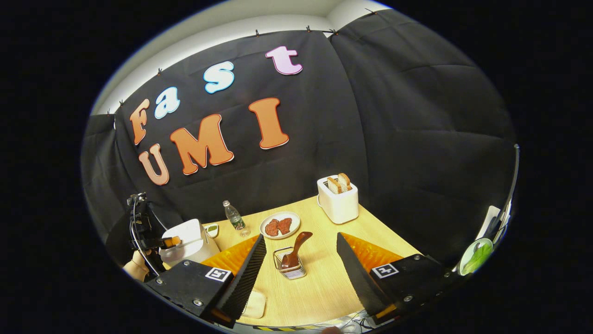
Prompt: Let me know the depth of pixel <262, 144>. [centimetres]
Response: 79.3

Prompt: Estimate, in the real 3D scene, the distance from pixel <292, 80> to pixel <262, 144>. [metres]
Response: 0.463

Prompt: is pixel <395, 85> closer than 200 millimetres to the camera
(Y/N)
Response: N

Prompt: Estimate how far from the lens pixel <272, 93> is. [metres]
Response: 0.713

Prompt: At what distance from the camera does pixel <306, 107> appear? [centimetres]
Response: 77.6

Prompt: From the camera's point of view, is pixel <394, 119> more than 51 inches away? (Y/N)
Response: N

